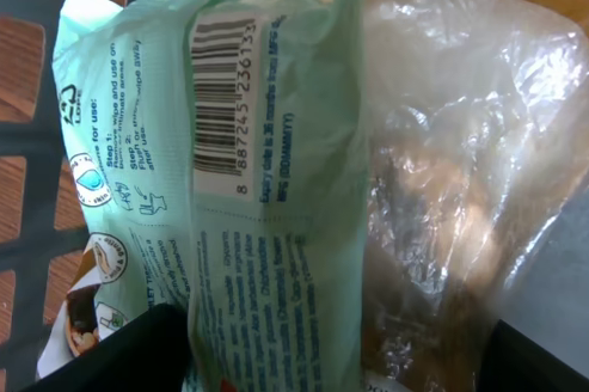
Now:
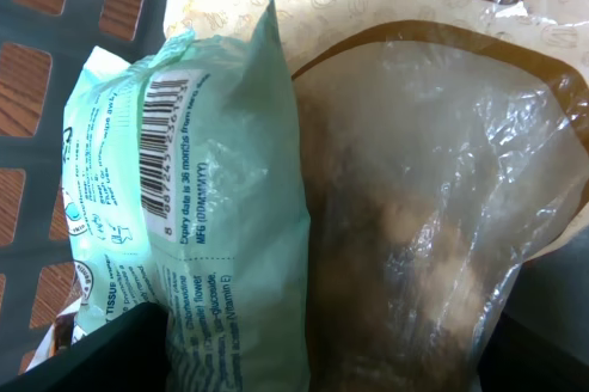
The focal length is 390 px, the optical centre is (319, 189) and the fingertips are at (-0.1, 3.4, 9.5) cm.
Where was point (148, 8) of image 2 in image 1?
out of view
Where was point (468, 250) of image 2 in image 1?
[499, 203]
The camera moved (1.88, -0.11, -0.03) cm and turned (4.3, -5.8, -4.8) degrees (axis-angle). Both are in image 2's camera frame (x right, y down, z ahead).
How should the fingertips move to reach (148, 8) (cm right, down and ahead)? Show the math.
Same point in image 1: out of view, so can't triangulate
Depth by eye ~ 12.7 cm
Right of the camera = (x - centre x) * depth / focal length = (148 - 319) * 12.7 / 390 = -5.6 cm
Down from the camera = (y - centre y) * depth / focal length = (8 - 189) * 12.7 / 390 = -5.9 cm
Offset = (right, down, depth) - fingertips = (-5.6, -5.9, 12.7) - (-0.1, 3.4, 9.5) = (-5.5, -9.3, 3.2) cm
Between the fingers? no
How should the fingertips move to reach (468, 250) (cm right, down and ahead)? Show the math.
Same point in image 1: (499, 203)
Lens distortion: small
With the camera's turn undone = (499, 203) rotated by (-4.3, 5.8, 4.8) degrees = (548, 252)
Shift in x = 548 - 468 = 80 px
Pixels from centre = 548 - 319 = 229 px
Depth = (focal length * move right - pixels from centre * move ahead) / shift = (390 * 1.88 - 229 * (-0.03)) / 80 = (733.2 - (-6.87)) / 80 = 740.07 / 80 = 9.3 cm
Right of the camera = (x - centre x) * depth / focal length = (468 - 319) * 9.3 / 390 = 3.6 cm
Down from the camera = (y - centre y) * depth / focal length = (250 - 189) * 9.3 / 390 = 1.5 cm
Offset = (right, down, depth) - fingertips = (3.6, 1.5, 9.3) - (-0.1, 3.4, 9.5) = (3.7, -1.9, -0.2) cm
Between the fingers? no
